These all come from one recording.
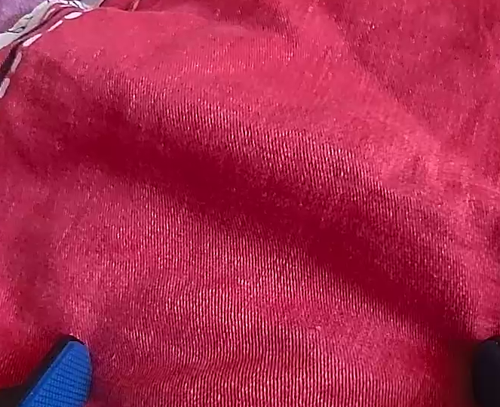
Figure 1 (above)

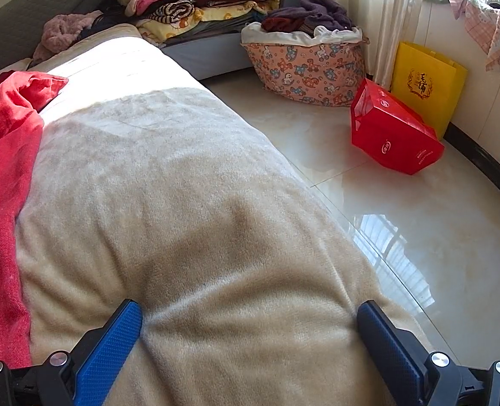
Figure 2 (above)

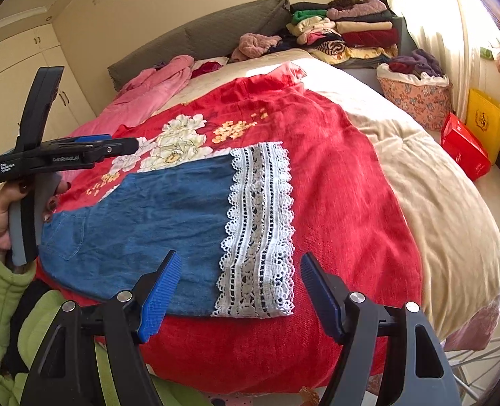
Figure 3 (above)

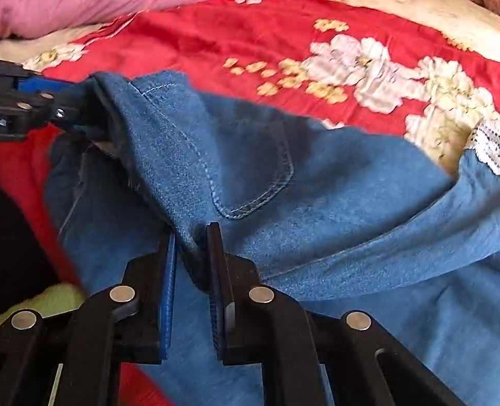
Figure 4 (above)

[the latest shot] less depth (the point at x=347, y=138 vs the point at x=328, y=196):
The point at x=328, y=196.
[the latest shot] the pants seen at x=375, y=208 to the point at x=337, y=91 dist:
199 millimetres.
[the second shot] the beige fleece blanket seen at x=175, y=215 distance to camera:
106 millimetres.
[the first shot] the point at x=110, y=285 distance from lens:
101 millimetres.
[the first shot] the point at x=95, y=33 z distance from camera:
126 millimetres.
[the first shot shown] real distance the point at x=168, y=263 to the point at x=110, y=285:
14 millimetres.
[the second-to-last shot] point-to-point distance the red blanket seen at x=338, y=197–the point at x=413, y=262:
99 millimetres.
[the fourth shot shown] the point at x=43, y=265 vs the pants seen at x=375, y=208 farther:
The point at x=43, y=265.
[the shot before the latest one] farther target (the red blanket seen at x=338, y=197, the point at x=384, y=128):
The point at x=384, y=128.
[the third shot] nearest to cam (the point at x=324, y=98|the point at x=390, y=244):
The point at x=390, y=244.
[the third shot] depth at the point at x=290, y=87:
483 millimetres.
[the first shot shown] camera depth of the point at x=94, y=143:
118 millimetres.
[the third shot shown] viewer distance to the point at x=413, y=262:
132 millimetres.
